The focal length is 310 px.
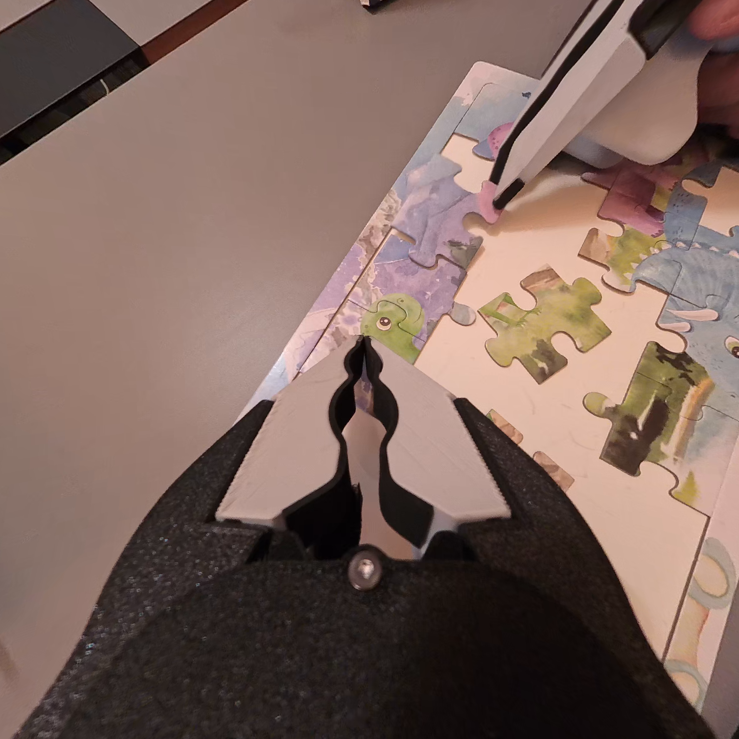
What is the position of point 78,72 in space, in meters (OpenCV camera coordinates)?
(-0.202, -0.206, 0.215)

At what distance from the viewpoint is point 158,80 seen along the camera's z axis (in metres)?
0.21

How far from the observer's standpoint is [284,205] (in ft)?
0.59

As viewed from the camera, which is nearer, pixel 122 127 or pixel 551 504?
pixel 551 504

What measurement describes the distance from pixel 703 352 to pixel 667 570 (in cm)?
10.0

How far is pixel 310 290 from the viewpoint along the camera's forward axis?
16.7cm

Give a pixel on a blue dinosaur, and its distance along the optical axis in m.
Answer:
[704, 304], 0.154 m

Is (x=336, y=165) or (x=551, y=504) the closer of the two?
(x=551, y=504)

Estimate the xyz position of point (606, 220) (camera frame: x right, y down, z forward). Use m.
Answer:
(0.128, -0.081, 0.168)

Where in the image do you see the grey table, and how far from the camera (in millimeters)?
[200,239], 178 millimeters

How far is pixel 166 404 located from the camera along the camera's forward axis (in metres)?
0.16

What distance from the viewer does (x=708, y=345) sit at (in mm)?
149

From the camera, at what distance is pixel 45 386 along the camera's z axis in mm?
161

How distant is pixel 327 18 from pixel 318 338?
0.24 meters

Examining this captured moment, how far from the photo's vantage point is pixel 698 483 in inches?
5.30

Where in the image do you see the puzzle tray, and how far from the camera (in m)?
(480, 74), 0.197 m

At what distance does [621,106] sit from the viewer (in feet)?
0.42

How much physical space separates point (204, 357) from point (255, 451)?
0.10 metres

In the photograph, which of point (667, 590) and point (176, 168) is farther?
point (176, 168)

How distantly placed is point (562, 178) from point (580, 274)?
6.1 cm
